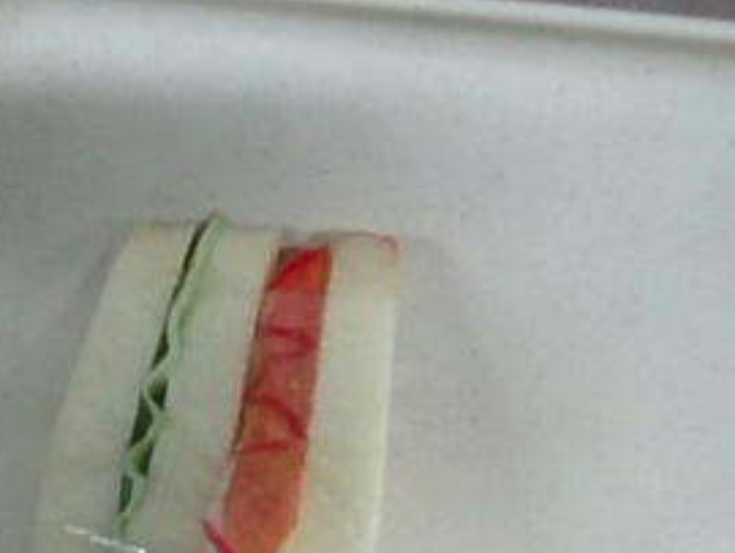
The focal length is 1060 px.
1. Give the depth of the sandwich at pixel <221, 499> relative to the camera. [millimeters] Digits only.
135
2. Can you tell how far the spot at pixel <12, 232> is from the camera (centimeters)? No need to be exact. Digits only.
19
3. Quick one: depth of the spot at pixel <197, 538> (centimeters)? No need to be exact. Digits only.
13
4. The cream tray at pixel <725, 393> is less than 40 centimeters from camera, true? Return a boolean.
True
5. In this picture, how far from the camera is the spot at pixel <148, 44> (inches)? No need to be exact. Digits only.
7
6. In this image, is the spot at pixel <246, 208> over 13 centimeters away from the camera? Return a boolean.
True
